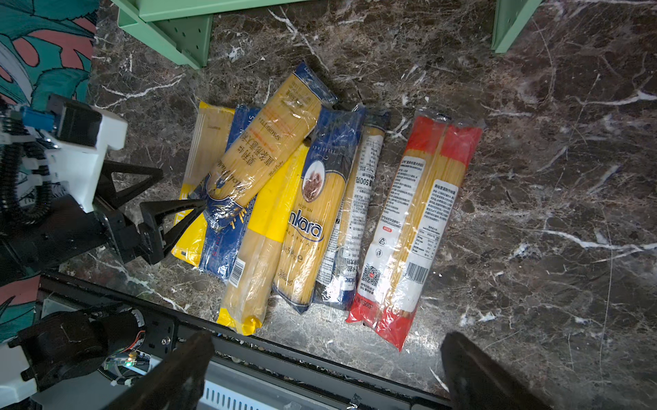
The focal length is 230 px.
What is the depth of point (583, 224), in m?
0.277
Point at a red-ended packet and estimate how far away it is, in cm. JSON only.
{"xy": [441, 146], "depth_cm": 29.3}
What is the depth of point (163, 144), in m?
0.465
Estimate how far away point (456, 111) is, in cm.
32.3
